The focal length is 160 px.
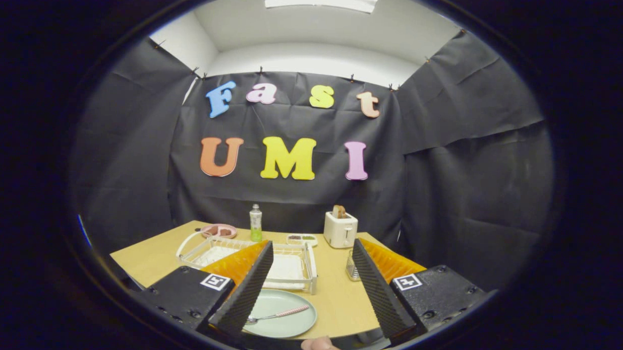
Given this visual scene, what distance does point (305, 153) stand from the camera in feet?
3.480

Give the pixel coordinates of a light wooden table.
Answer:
(149, 258)

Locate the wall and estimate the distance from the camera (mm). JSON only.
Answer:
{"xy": [310, 59], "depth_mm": 1126}

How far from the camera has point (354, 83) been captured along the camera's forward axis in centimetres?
116.0

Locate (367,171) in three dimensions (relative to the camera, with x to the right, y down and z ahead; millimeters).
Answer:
(396, -30, 1108)

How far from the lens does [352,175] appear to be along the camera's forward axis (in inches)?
42.79

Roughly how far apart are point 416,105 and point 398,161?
0.535 m

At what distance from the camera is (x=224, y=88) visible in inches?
38.47

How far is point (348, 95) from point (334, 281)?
1.359m

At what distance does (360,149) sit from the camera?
1.109 m

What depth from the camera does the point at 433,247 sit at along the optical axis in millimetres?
653

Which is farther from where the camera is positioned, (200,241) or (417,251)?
(417,251)

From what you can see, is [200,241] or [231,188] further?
[231,188]

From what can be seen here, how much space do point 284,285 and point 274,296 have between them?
0.059m

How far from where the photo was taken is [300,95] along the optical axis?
1084 millimetres

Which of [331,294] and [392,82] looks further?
[392,82]

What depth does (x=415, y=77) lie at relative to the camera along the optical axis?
0.822 meters

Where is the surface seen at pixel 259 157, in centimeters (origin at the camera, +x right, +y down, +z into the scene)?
(-34.0, -13.2, 101.2)

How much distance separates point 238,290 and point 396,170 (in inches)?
49.94
